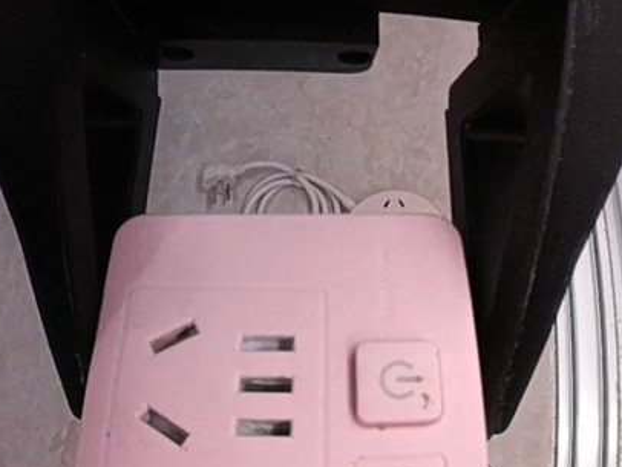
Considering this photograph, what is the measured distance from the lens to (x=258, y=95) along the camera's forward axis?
2.003 ft

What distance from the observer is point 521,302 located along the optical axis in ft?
0.261

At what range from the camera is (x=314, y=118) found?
0.583 meters

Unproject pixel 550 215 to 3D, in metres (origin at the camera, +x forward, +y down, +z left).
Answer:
(0.073, -0.002, -0.034)

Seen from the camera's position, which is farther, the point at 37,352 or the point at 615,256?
the point at 37,352

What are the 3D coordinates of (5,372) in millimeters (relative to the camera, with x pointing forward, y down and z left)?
(561, 171, 361)

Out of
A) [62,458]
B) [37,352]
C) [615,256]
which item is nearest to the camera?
[615,256]

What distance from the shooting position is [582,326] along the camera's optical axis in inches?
17.65

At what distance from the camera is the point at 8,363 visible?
565 mm

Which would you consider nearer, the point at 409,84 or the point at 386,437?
the point at 386,437

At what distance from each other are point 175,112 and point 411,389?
0.609 m

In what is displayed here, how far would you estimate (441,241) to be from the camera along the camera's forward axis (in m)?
0.085

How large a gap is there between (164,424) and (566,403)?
0.454 meters

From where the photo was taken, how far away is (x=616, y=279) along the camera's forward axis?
1.487 feet

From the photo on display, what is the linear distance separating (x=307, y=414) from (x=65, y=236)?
0.144ft

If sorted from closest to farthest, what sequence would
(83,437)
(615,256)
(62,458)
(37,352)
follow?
(83,437)
(615,256)
(62,458)
(37,352)

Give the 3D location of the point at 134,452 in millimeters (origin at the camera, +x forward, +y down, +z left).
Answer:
(68, 31, 24)

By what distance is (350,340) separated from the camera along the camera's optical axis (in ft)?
0.252

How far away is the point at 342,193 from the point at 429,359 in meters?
0.474

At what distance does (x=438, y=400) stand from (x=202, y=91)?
0.611m

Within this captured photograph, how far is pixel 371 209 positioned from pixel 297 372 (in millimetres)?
433

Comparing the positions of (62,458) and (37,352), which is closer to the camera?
(62,458)

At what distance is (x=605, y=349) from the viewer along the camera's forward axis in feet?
1.430
